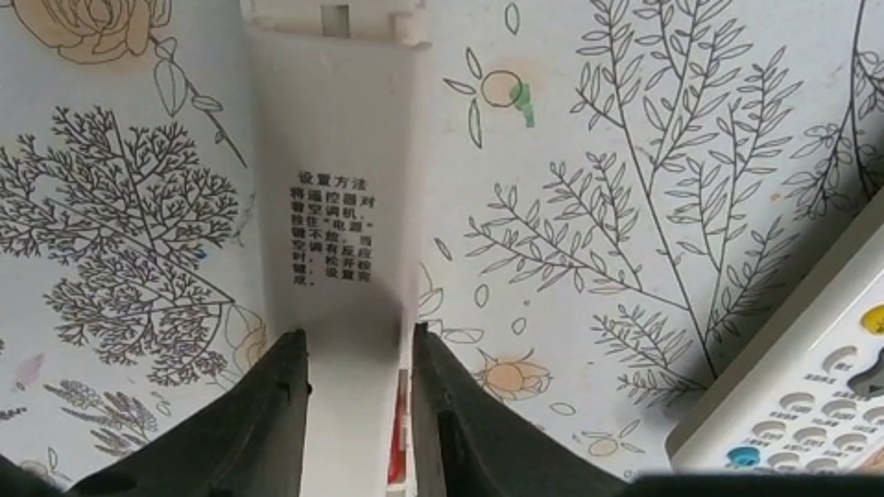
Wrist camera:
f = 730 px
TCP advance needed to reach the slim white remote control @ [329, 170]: 8 mm
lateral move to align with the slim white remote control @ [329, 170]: 5 mm to the left
